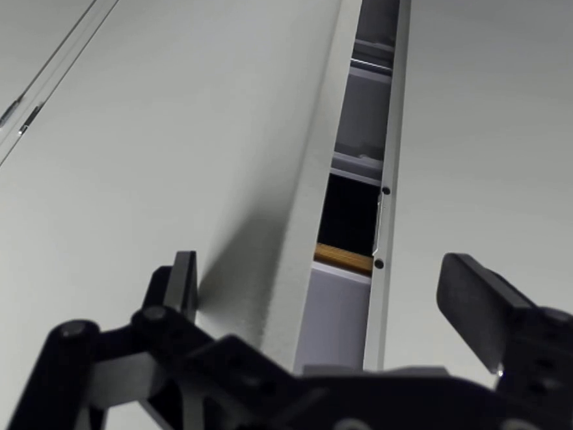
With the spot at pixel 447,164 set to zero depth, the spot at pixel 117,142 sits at -5.8 inches.
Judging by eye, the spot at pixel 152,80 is 31.8 inches from the camera.
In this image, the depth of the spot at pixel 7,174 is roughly 25.4 inches.
